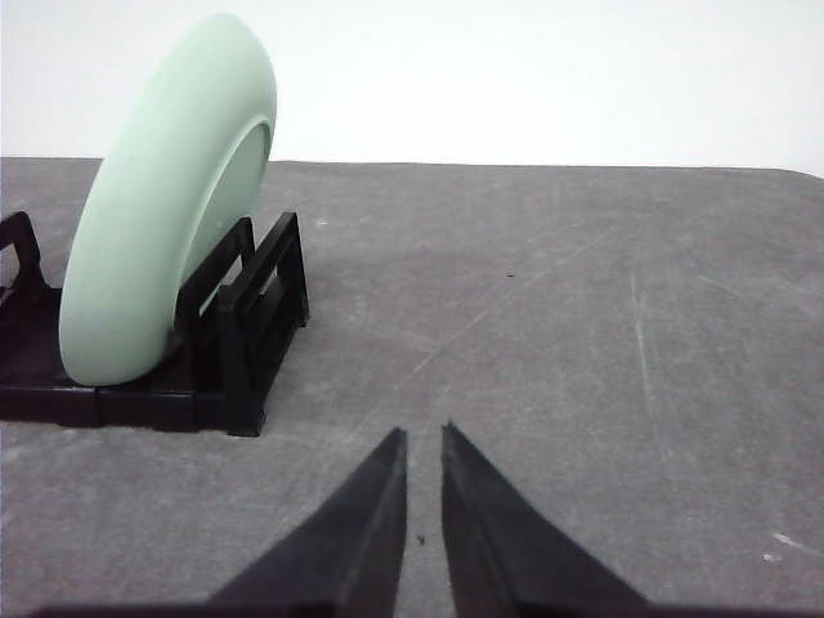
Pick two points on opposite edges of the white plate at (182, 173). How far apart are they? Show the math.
Real span ≈ 17.1 cm
Opposite edges: (69, 374), (259, 42)
Apparent span = √((259 - 69)² + (374 - 42)²) = 383 px
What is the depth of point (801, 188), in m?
0.63
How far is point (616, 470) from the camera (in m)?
0.28
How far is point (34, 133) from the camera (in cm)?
69.9
